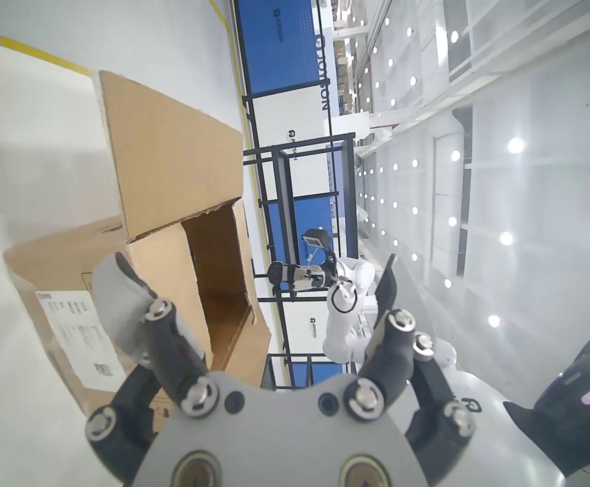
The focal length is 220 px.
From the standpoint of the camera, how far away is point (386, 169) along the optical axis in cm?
685.3

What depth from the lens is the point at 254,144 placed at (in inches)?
123.50

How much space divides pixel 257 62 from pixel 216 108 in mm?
1258

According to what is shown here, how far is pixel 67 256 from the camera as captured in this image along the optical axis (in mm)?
180

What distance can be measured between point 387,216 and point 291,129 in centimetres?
518.3

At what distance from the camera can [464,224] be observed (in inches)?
173.08

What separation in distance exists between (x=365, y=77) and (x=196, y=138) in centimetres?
839.0

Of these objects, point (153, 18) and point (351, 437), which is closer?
point (351, 437)

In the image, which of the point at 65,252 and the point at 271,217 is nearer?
the point at 65,252

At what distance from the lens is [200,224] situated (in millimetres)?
461

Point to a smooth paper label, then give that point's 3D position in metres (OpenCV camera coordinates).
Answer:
(76, 341), at (-0.214, 0.098, 0.216)

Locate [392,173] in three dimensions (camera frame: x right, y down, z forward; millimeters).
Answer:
(3359, -2254, 6648)

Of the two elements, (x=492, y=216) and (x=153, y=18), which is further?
(x=492, y=216)

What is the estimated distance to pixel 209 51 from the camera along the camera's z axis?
1979mm

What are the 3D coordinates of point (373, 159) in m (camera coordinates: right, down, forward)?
(2.962, -2.864, 7.088)

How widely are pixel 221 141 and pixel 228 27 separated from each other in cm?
330.7

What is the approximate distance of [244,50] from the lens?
2724 mm

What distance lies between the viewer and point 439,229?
198.16 inches
